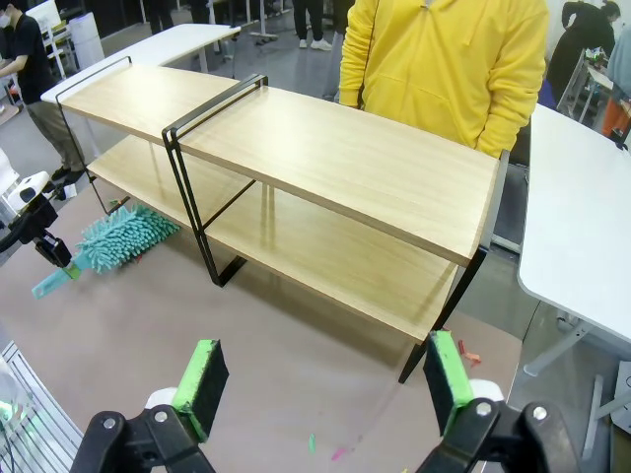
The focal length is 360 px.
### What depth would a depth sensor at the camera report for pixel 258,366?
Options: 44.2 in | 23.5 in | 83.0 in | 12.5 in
23.5 in

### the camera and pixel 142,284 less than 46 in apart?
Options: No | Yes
Yes

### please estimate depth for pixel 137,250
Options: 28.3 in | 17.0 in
28.3 in

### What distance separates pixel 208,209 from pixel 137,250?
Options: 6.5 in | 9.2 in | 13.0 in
9.2 in

